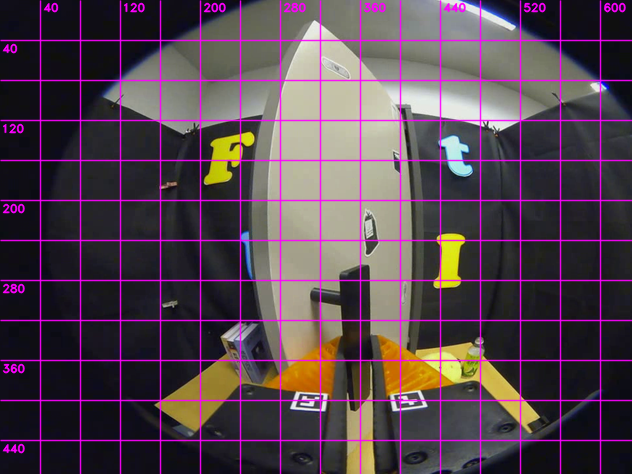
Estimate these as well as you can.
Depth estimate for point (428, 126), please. 90.5 cm
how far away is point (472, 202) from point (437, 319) 74.3 cm
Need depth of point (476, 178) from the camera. 86.7 cm
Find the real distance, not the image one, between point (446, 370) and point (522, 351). 62.5 cm
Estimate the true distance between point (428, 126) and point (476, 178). 41.6 cm
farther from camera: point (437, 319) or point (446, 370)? point (437, 319)
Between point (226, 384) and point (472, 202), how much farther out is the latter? 32.3 cm
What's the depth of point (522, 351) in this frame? 54.5 cm
